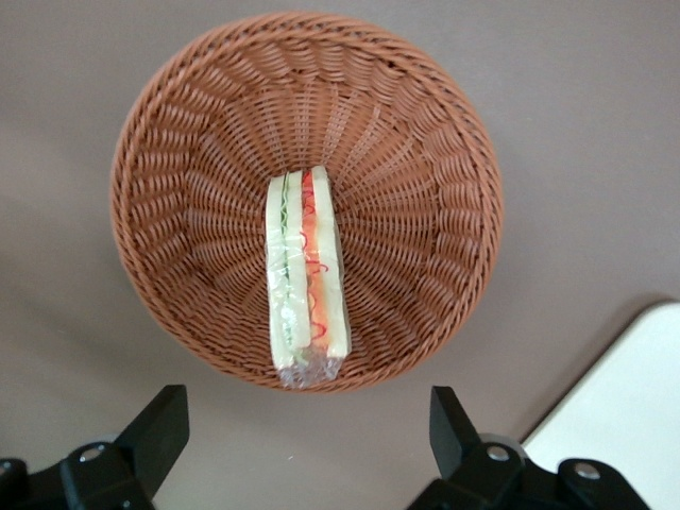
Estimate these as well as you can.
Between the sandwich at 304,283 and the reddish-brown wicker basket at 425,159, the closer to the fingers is the sandwich.
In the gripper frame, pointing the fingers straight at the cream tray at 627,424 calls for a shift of 30 centimetres to the right and 15 centimetres down.
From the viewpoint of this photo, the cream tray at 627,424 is 41 centimetres away.
